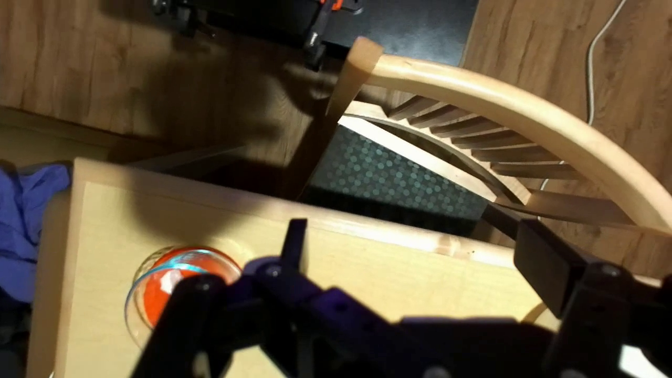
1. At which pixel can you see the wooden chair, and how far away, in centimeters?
[504, 115], 44.7 centimeters
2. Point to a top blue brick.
I don't see the top blue brick anywhere in the frame.
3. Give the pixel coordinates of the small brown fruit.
This photo doesn't show any small brown fruit.
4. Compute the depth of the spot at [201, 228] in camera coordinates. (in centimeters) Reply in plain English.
Its depth is about 54.3 centimeters.
